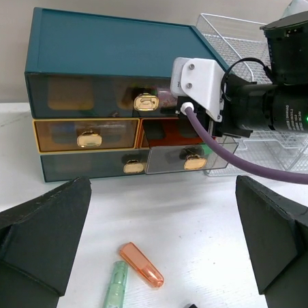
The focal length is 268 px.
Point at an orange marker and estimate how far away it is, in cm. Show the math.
Pixel: (142, 264)
Endpoints: (121, 245), (162, 285)
Span in pixels = sqrt((162 - 121)**2 + (285 - 245)**2) = 57 px
Actual span ~ 8.8 cm
Distance = focal length * actual span / span in pixels = 268 * 8.8 / 57 = 41.4 cm
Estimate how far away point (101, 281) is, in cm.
39.5
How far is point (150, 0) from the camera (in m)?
0.604
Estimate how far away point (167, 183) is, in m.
0.557
